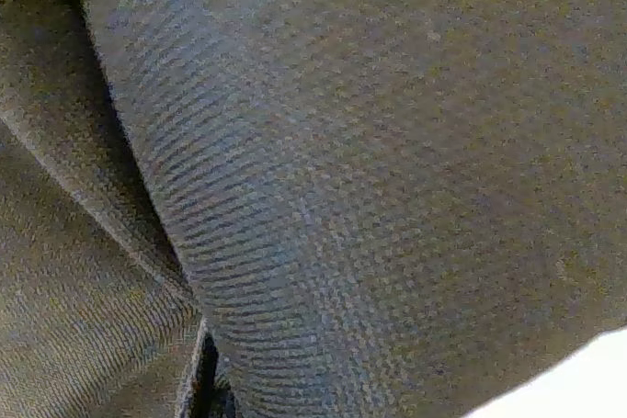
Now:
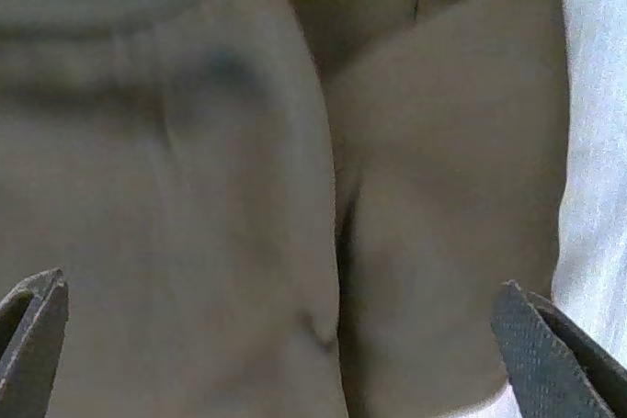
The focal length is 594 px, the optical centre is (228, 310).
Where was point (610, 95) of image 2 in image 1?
out of view
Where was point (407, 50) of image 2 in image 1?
out of view
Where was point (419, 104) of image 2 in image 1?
out of view
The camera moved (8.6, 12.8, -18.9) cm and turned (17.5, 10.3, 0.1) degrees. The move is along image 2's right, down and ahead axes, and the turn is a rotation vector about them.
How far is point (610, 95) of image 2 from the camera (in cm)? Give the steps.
In image 1: out of view, so can't triangulate
Depth: about 27.4 cm
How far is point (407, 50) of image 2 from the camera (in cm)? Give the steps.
In image 1: out of view, so can't triangulate
Depth: about 28.1 cm
